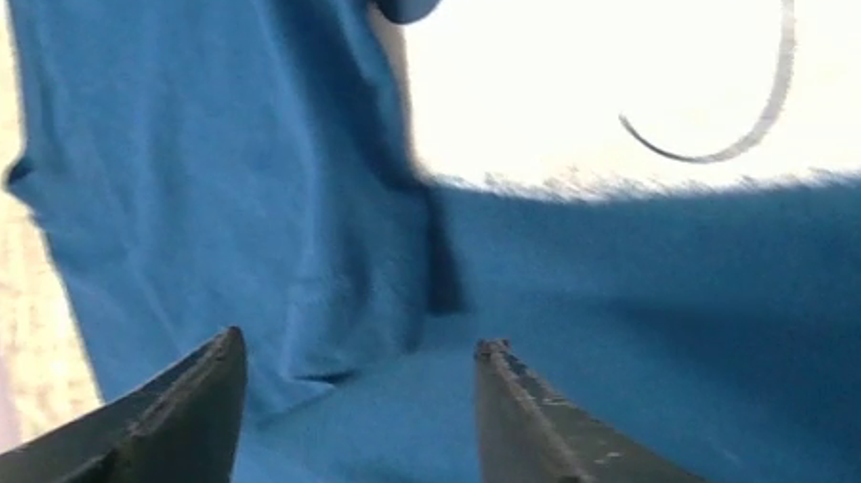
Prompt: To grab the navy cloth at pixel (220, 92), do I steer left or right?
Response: It's left for the navy cloth at pixel (220, 92).

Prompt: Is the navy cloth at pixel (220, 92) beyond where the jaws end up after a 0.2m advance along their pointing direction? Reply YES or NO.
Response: NO

